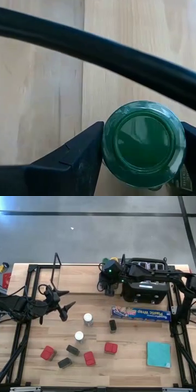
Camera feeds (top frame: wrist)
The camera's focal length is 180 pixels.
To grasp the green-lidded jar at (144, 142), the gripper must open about 1.7 inches.
